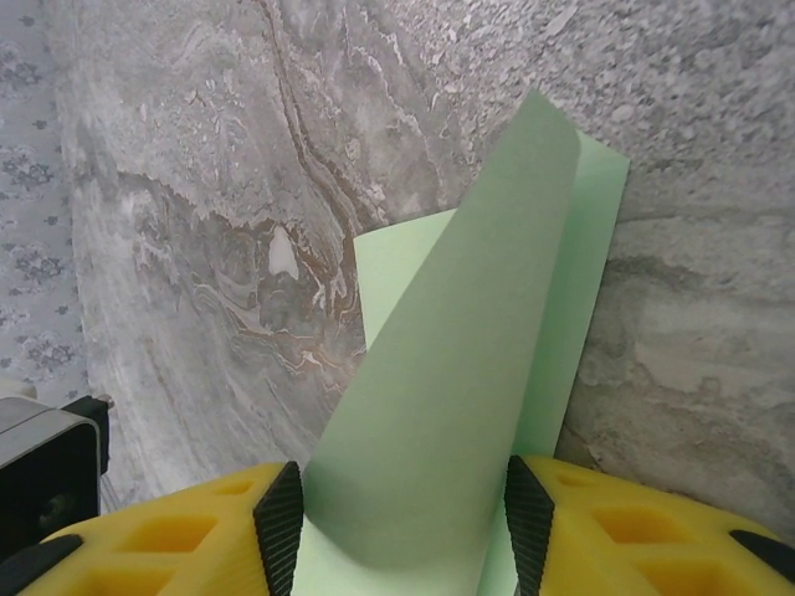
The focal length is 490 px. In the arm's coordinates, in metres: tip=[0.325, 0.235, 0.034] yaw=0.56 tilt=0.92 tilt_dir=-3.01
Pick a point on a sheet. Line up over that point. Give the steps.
Sheet: at (471, 347)
Going straight down, the gripper lands at: (404, 482)
Error right in the picture ≈ 0.016 m
Error up in the picture ≈ 0.029 m
Picture right, in the arm's axes = (cos(yaw), sin(yaw)) = (cos(0.56), sin(0.56)) = (0.847, 0.531)
Picture up, in the arm's axes = (-sin(yaw), cos(yaw)) = (-0.531, 0.847)
Move = error right × picture right + error up × picture up = 0.016 × (0.847, 0.531) + 0.029 × (-0.531, 0.847) = (-0.002, 0.033) m
Target = tip + move = (0.325, 0.235) + (-0.002, 0.033) = (0.323, 0.268) m
Distance to move = √((-0.002)² + 0.033²) = 0.033 m
Lined up already (within 0.02 m)? 0.033 ≥ 0.02, so no
